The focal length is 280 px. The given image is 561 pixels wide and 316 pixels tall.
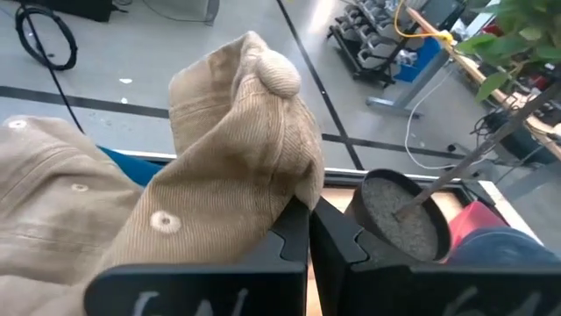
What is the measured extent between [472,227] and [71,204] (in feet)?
1.741

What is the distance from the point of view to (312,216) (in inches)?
3.45

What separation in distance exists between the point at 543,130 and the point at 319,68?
78.80 inches

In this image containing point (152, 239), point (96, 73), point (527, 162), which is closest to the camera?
point (152, 239)

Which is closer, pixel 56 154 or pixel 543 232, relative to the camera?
pixel 56 154

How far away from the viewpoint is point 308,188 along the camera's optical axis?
100 millimetres

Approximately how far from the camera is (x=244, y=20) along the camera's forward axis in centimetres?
295.2

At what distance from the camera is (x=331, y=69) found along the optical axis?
3.180 m

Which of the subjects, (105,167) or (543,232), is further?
(543,232)

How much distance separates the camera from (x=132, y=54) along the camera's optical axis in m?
1.833

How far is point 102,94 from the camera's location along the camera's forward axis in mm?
1519

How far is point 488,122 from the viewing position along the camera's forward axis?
2313 millimetres

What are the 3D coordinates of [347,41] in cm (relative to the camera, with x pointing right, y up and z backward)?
(79.4, 146.0, -346.6)

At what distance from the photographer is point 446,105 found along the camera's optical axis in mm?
3545

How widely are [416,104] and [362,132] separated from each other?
3.836 feet

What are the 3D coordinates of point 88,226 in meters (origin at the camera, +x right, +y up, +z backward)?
(-0.117, -0.039, -0.169)

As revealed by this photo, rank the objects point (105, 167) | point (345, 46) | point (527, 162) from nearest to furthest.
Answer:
1. point (105, 167)
2. point (527, 162)
3. point (345, 46)

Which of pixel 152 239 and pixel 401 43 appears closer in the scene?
pixel 152 239

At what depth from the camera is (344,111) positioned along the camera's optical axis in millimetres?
2674

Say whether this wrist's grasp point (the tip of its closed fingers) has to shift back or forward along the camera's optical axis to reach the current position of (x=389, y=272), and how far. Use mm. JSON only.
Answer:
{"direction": "back", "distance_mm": 66}

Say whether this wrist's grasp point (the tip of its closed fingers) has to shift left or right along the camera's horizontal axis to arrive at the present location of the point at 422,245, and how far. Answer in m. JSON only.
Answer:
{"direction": "right", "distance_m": 0.147}

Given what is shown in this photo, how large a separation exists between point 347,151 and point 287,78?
2226mm

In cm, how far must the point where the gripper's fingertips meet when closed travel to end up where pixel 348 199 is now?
35.4

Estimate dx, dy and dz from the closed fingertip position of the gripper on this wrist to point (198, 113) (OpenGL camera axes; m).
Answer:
(-0.051, 0.042, -0.029)

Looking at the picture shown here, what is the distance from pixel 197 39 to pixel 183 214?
2.502m

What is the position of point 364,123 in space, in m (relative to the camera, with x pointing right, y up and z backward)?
(0.765, 0.352, -2.665)

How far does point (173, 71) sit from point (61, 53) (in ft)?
1.959
